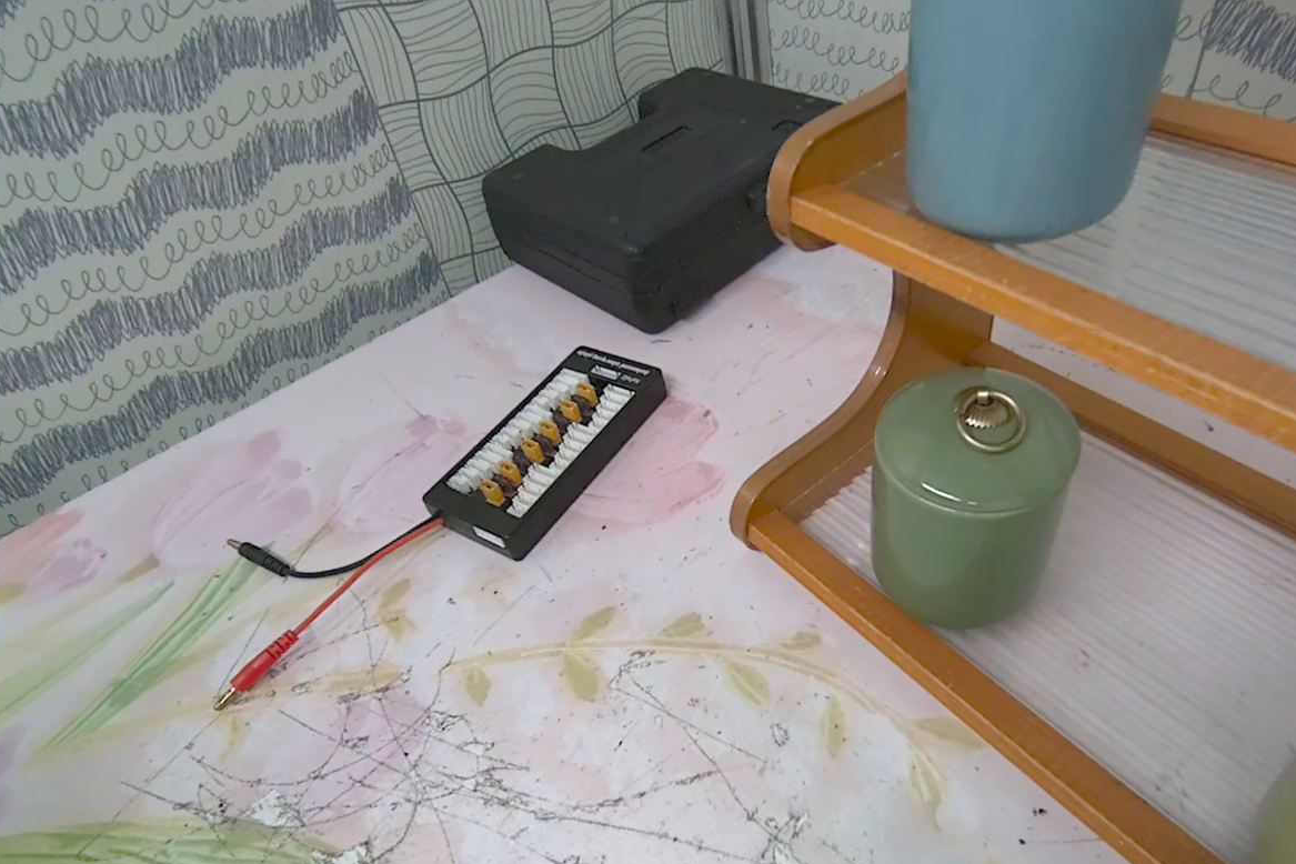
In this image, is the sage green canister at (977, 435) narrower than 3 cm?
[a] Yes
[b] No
b
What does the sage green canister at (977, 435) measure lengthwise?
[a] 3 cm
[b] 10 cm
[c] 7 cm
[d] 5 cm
b
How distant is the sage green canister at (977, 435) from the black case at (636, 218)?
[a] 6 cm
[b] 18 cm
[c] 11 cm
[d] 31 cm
d
